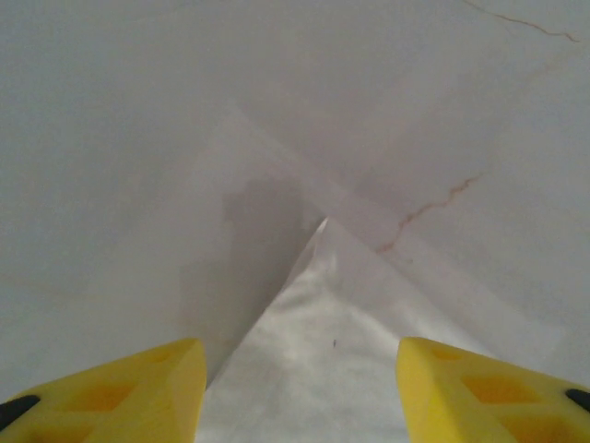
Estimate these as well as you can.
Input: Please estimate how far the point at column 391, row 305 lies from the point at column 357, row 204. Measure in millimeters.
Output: About 40 mm
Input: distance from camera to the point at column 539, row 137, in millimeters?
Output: About 137 mm
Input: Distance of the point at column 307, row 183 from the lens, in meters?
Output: About 0.130 m
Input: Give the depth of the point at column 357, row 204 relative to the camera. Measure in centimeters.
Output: About 13.2 cm
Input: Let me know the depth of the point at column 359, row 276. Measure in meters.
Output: About 0.133 m
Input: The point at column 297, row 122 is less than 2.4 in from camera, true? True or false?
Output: False
